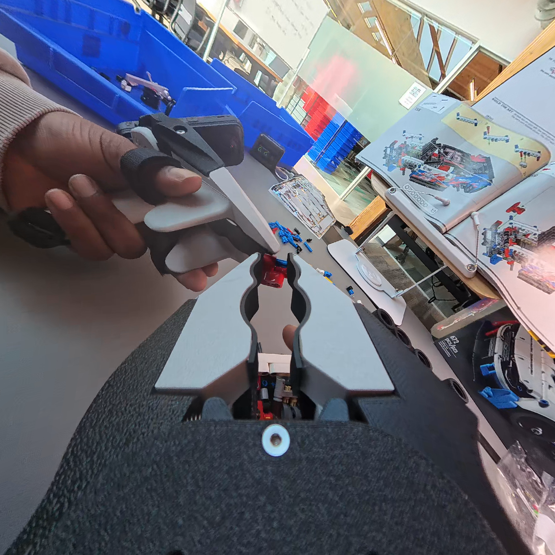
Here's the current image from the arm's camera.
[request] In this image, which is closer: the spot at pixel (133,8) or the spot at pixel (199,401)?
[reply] The spot at pixel (199,401)
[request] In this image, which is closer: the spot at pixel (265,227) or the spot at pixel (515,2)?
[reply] The spot at pixel (265,227)
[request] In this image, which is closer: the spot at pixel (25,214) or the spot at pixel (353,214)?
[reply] The spot at pixel (25,214)
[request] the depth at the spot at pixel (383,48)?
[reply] About 382.6 centimeters
